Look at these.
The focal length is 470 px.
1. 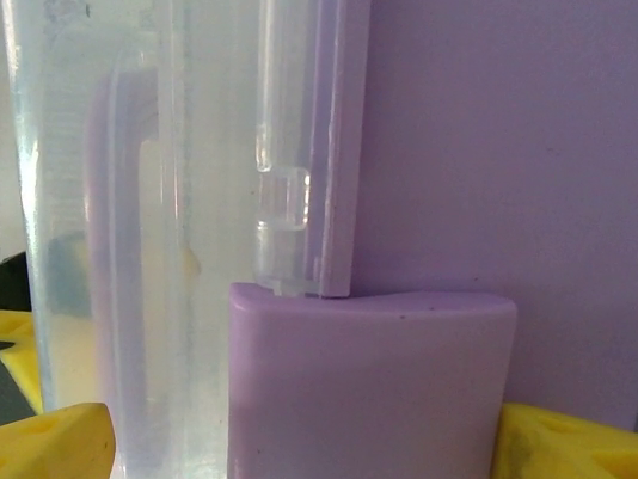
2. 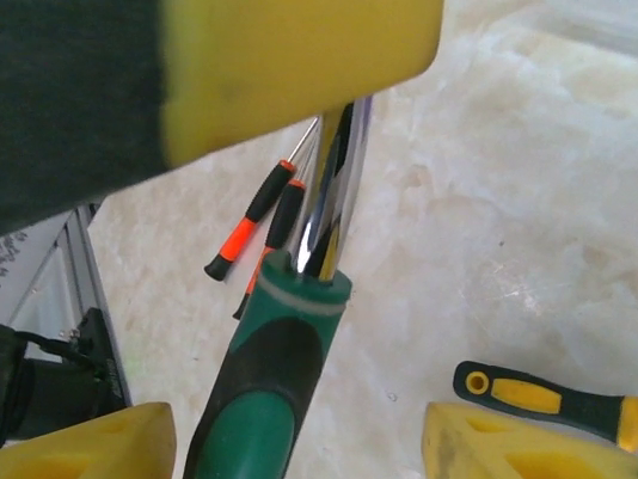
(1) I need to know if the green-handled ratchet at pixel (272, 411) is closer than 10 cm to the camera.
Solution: Yep.
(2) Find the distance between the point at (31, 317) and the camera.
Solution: Around 58.8 cm.
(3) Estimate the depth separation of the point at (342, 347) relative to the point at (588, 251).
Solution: Around 6.0 cm.
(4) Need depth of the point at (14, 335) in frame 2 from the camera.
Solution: Around 33.4 cm.
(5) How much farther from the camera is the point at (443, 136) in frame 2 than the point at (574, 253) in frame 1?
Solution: 15.5 cm.
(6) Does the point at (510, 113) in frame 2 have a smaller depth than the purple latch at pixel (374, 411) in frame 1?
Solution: Nope.
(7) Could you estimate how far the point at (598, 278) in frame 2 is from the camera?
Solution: Around 17.6 cm.
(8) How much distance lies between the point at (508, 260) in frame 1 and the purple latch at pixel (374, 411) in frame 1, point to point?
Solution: Around 3.6 cm.
